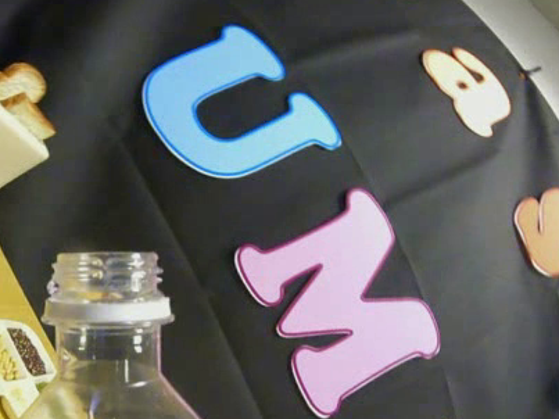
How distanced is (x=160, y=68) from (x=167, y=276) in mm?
433

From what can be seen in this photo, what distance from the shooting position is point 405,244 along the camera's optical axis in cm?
79.1

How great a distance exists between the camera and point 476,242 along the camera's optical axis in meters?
0.836

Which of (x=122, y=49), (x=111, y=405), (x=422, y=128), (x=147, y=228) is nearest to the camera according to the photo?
(x=111, y=405)

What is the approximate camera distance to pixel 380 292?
0.756 m

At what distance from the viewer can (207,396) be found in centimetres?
64.7

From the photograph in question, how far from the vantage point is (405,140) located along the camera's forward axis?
850mm

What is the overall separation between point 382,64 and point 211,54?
345mm

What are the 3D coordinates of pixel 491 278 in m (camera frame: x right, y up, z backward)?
(0.429, -0.117, -0.827)

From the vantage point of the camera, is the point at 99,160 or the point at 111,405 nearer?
the point at 111,405

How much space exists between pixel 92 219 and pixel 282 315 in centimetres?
35.0

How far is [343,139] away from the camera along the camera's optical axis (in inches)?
32.14

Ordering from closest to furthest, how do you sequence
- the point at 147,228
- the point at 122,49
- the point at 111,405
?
the point at 111,405 → the point at 147,228 → the point at 122,49

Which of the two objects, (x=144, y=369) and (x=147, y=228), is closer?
(x=144, y=369)

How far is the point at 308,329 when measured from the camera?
2.332ft

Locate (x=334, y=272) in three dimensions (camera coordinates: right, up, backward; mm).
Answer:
(93, -113, -745)

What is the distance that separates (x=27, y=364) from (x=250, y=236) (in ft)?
1.420

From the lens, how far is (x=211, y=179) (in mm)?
741

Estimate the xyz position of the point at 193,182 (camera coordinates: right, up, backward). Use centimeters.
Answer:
(-13.6, 5.1, -73.3)

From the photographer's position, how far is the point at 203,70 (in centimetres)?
79.9

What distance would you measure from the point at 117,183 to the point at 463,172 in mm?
657

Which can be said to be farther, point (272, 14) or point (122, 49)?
point (272, 14)

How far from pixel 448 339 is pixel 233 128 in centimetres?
56.2
